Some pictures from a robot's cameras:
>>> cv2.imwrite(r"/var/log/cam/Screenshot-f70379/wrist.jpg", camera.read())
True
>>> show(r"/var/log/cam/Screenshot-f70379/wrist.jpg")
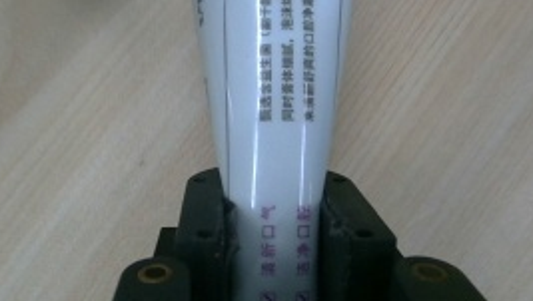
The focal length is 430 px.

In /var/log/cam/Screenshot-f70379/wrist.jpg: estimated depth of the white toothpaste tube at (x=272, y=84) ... 8 centimeters.
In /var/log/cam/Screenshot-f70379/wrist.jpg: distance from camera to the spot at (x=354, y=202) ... 9 centimeters.
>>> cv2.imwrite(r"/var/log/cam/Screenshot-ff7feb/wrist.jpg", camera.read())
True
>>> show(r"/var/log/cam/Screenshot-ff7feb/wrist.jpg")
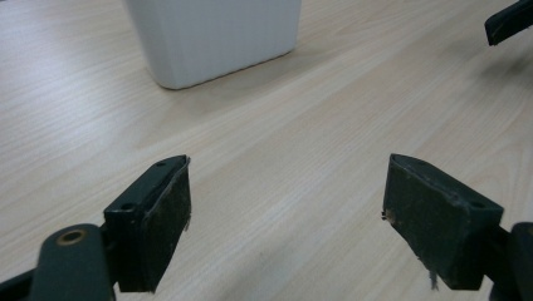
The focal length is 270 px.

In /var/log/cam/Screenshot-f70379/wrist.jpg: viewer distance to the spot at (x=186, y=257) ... 7 centimeters.
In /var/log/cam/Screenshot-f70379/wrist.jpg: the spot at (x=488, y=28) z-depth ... 15 centimeters.
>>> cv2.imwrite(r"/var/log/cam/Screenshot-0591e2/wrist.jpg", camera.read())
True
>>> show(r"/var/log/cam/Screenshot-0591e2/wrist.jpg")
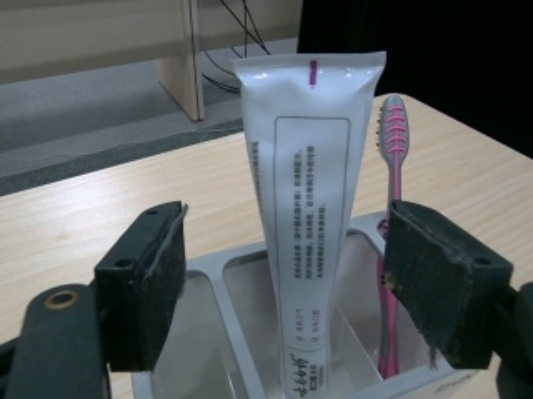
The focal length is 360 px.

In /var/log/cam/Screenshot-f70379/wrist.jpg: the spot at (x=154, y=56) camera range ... 14 centimeters.
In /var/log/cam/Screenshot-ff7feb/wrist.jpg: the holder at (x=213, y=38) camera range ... 21 centimeters.
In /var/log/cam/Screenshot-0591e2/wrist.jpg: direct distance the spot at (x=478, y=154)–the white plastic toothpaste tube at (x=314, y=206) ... 41 centimeters.
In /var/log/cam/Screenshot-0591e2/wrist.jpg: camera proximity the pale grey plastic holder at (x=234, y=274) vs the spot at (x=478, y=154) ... The pale grey plastic holder at (x=234, y=274).
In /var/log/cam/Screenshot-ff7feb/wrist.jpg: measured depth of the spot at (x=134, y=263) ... 7 centimeters.
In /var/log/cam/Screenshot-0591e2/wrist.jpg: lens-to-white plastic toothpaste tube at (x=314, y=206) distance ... 12 centimeters.
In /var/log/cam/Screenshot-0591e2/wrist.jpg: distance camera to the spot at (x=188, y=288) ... 16 centimeters.
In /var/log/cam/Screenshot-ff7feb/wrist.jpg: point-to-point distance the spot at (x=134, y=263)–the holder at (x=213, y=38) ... 19 centimeters.
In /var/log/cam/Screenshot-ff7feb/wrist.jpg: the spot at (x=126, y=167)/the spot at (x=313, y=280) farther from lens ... The spot at (x=126, y=167).
